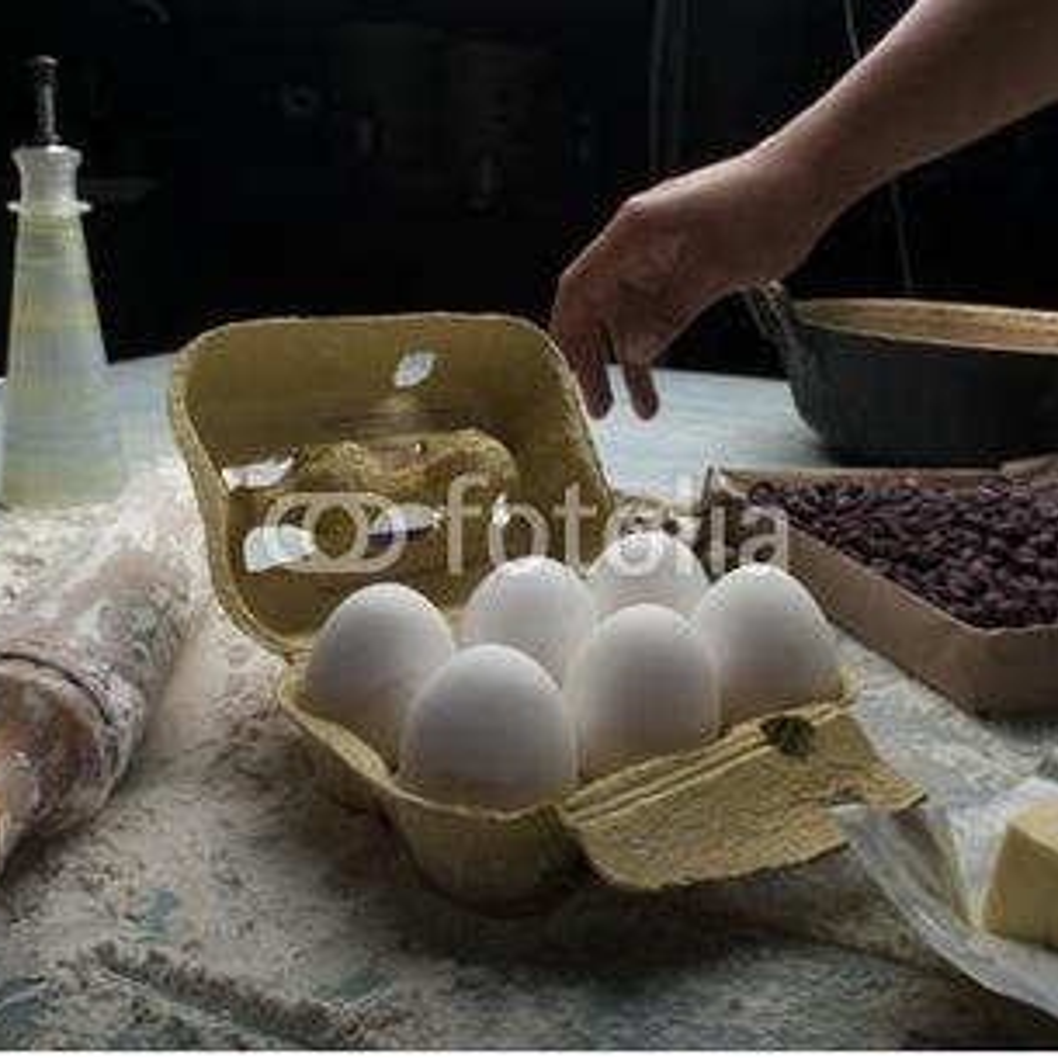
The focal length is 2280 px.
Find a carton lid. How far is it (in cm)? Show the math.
Pixel: (376, 445)
Edges: (189, 470), (587, 435)
Size in the image = √((587 − 189)² + (470 − 435)²) = 400 px
Physical size ≈ 13.1 cm
Distance = focal length × physical size ÷ size in the image = 2280 × 13.1 ÷ 400 = 74.7 cm
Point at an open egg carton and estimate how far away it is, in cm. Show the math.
Pixel: (504, 470)
Edges: (213, 331), (747, 872)
Size in the image = √((747 − 213)² + (872 − 331)²) = 760 px
Physical size ≈ 24.3 cm
Distance = focal length × physical size ÷ size in the image = 2280 × 24.3 ÷ 760 = 72.9 cm
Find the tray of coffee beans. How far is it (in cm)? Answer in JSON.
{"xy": [1028, 577], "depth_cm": 75.2}
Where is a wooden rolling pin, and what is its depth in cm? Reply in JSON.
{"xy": [15, 740], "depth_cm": 59.7}
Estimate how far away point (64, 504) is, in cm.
91.0
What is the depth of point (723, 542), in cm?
82.1
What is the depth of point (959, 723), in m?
0.708
